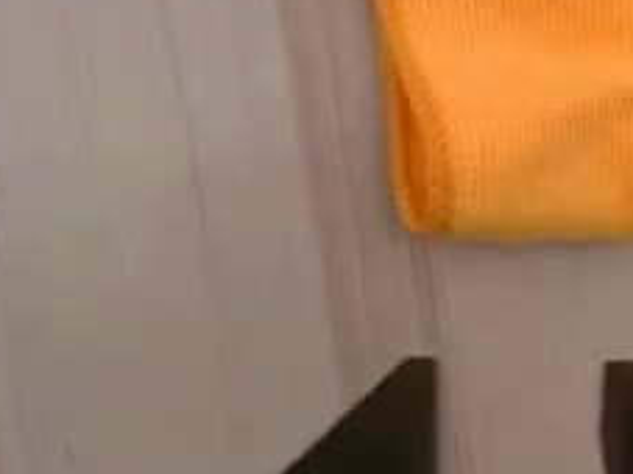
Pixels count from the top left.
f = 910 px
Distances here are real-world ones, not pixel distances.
Euclidean the spot at [302, 73]–the spot at [333, 347]: 5.7 cm
the spot at [129, 414]–the spot at [547, 455] distance: 8.8 cm
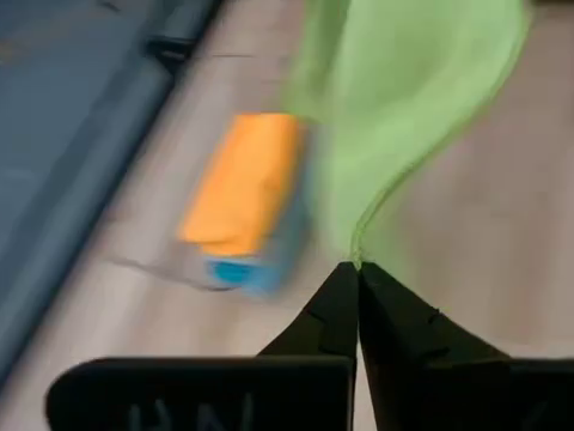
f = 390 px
Euclidean the spot at [182, 42]–the spot at [429, 337]: 68.4 cm
the spot at [184, 156]–the spot at [449, 235] distance: 36.9 cm
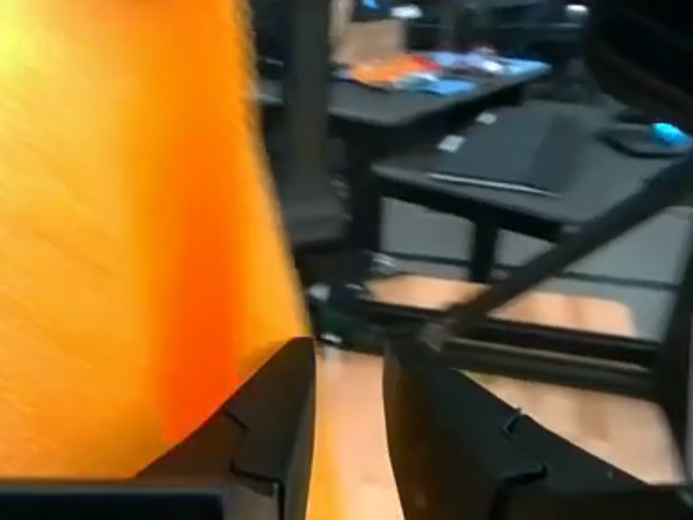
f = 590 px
Euclidean the spot at [303, 442]–the spot at [359, 379]: 50.2 cm
the spot at [583, 200]–the spot at [283, 381] distance: 75.4 cm
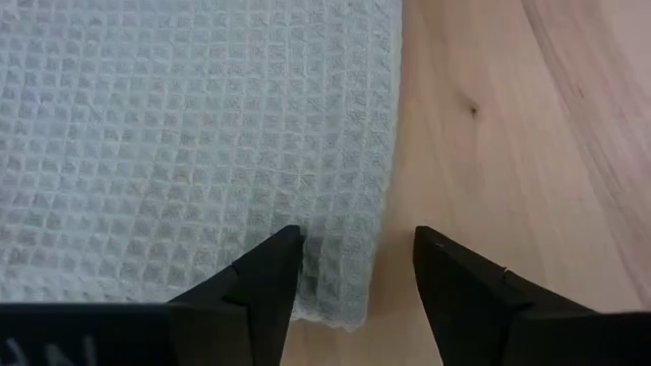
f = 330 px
Euclidean the spot at [413, 350]–the spot at [420, 301]: 1.5 cm
the spot at [578, 63]–the spot at [145, 251] distance: 15.9 cm
